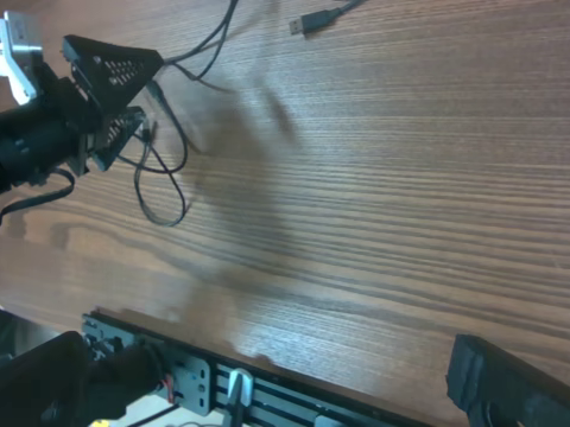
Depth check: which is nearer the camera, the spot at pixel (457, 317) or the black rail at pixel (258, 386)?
The spot at pixel (457, 317)
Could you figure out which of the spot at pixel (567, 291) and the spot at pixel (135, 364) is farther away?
The spot at pixel (135, 364)
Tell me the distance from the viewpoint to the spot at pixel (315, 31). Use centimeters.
37.1 centimetres
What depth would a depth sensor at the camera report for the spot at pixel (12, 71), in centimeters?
31.3 centimetres
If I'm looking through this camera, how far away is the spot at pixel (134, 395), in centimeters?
40.8 centimetres
